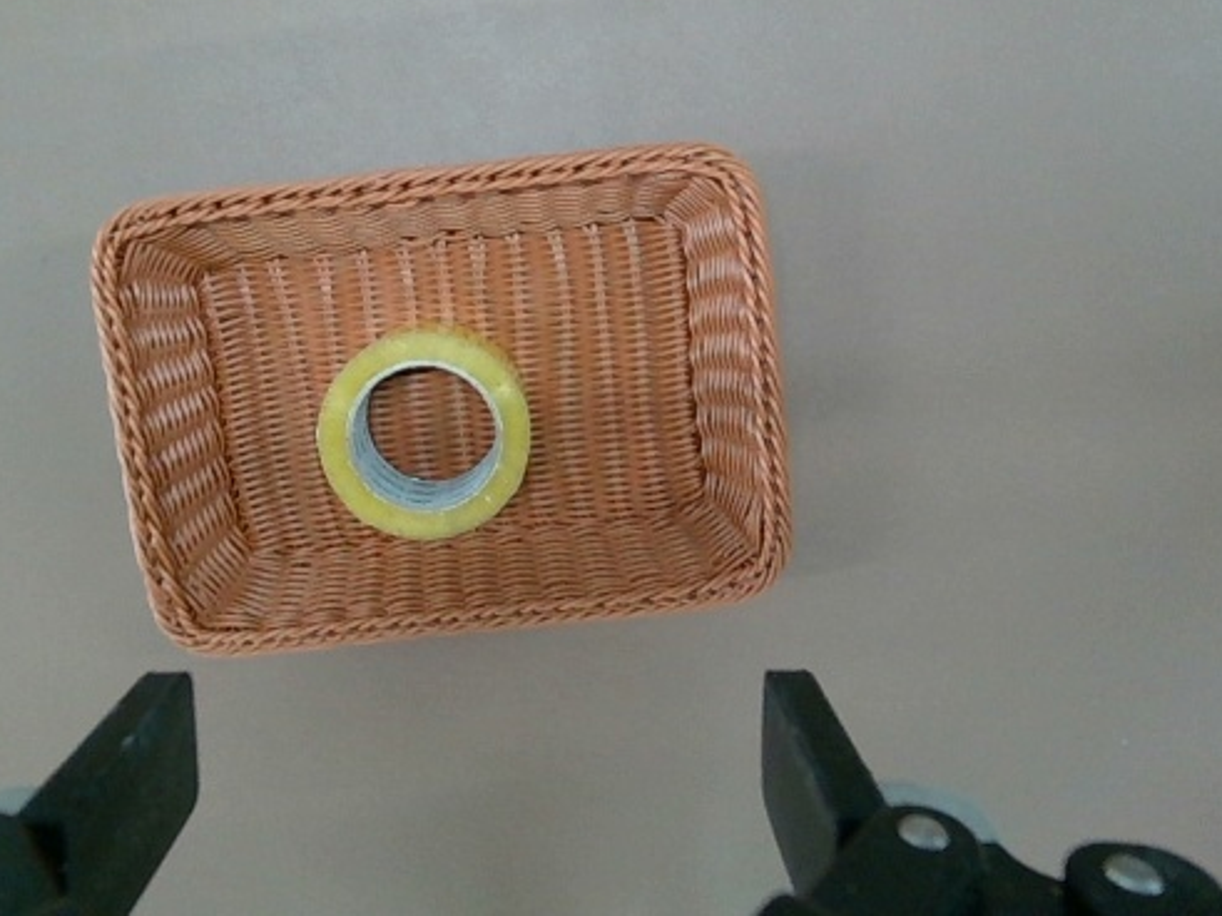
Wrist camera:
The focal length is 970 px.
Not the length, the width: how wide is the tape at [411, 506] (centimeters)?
11.1
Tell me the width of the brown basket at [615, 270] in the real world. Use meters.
0.336
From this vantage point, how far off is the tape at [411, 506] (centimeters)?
51.7
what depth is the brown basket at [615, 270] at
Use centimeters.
54.6
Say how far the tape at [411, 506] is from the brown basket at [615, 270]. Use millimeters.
172
